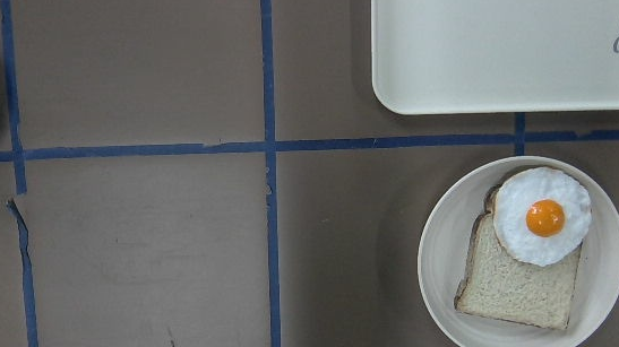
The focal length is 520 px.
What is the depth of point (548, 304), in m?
0.507
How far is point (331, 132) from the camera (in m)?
0.507
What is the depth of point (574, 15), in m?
0.495
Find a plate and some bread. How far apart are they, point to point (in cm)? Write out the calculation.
Plate: pixel (496, 340), depth ≈ 51.9 cm
Bread: pixel (503, 287), depth ≈ 50.5 cm
Gap across the image ≈ 5.5 cm
Depth gap = 51.9 − 50.5 = 1.4 cm
Straight-line distance = √(gap across the image² + depth gap²) = √(5.5² + 1.4²) = 5.7 cm
